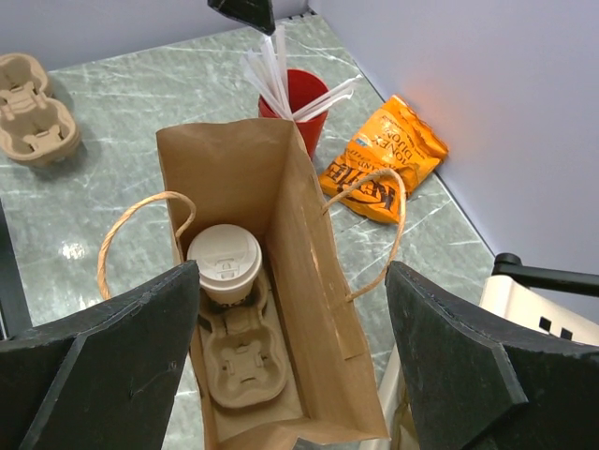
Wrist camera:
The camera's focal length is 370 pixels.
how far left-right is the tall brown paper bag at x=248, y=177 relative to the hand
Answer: Left by 0.058 m.
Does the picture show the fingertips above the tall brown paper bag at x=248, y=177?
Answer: No.
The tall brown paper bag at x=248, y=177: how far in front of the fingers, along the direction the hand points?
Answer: 0.207 m.
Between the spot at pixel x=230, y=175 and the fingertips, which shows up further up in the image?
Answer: The spot at pixel x=230, y=175.
